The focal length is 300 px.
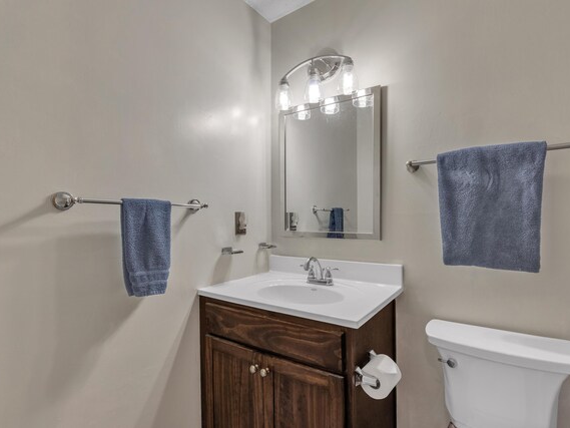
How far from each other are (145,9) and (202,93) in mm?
378

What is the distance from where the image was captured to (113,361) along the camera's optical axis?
1.15 meters

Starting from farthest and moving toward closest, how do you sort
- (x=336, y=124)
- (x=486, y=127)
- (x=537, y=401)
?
(x=336, y=124)
(x=486, y=127)
(x=537, y=401)

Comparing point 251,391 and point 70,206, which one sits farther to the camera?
point 251,391

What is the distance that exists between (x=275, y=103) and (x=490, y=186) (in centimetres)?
119

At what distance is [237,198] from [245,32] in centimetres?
94

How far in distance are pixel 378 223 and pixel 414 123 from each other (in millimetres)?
494

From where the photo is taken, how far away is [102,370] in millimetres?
1121

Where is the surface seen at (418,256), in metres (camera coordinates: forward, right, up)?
(1.38, 0.61, -0.19)

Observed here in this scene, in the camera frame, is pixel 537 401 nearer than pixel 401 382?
Yes

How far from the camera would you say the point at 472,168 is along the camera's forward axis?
43.8 inches

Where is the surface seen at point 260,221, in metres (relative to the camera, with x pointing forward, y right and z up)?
(1.82, -0.14, -0.04)

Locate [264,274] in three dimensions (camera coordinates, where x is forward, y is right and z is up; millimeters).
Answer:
(1804, -116, -357)

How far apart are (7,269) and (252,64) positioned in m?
1.47

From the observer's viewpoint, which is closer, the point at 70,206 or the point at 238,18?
the point at 70,206

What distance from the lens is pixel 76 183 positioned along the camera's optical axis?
3.49ft

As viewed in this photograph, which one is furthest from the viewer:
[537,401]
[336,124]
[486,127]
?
[336,124]

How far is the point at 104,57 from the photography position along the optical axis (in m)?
1.13

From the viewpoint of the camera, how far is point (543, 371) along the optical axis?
949 mm

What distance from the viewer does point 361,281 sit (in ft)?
5.00

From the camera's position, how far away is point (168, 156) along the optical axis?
1.33 meters

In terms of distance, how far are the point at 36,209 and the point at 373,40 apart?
159 cm

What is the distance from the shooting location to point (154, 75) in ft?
4.22
